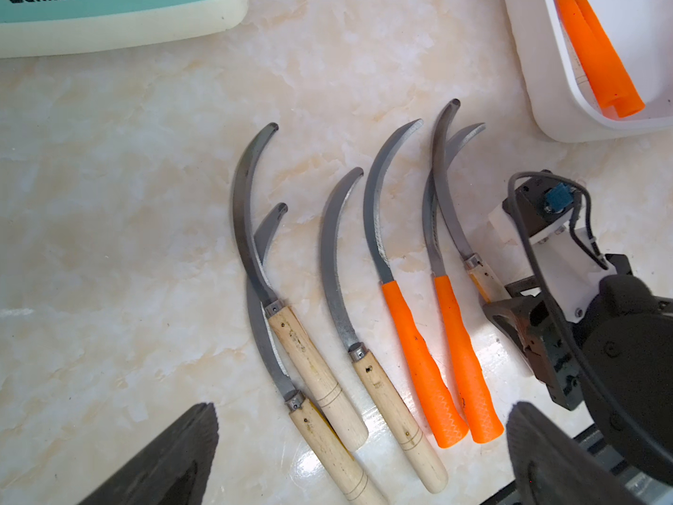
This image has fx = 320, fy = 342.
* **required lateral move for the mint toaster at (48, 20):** left
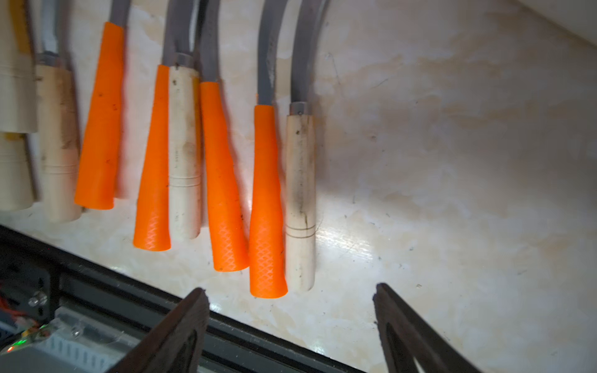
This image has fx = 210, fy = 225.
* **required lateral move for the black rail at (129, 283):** left
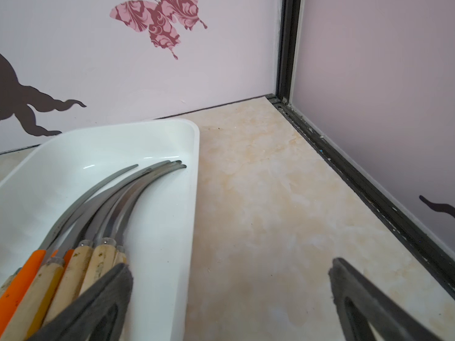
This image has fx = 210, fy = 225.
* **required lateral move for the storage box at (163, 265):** left
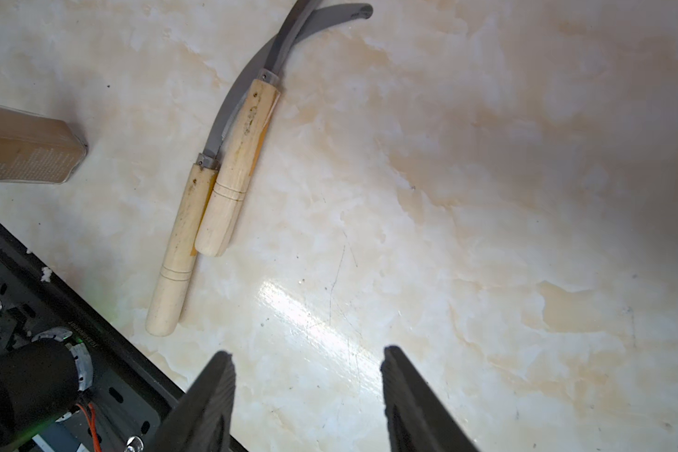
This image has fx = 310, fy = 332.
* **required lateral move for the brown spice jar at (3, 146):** left
